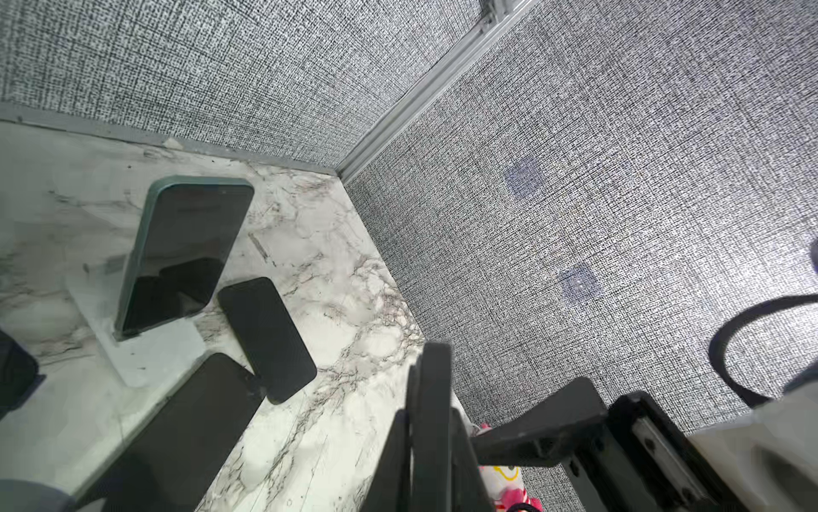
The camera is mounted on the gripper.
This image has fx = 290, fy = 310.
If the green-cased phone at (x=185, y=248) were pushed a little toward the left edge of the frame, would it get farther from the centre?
Yes.

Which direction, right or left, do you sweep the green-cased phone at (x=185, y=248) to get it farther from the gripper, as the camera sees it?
Left.

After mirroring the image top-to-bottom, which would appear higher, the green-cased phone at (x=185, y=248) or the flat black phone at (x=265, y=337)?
The flat black phone.

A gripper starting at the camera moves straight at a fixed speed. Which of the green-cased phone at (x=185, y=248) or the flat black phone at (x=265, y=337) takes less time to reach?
The green-cased phone.

